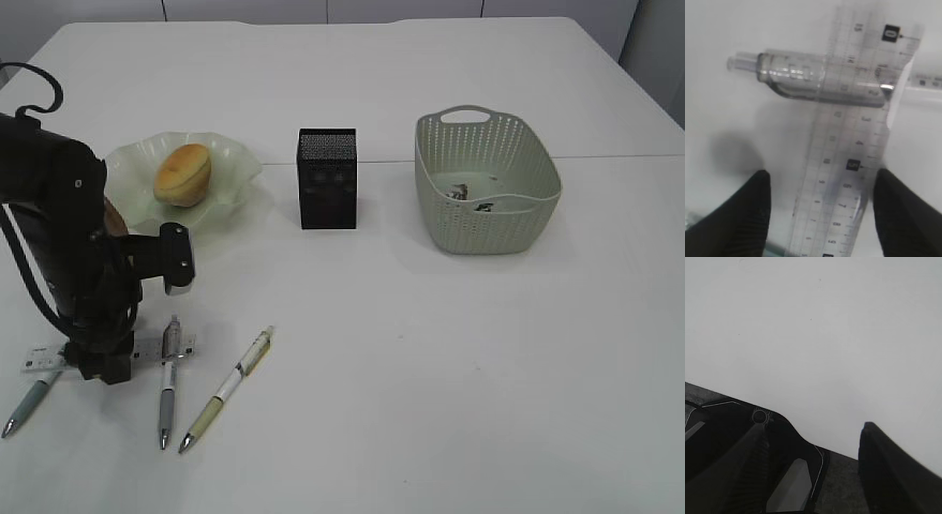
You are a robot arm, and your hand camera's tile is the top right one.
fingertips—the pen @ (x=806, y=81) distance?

5.3 cm.

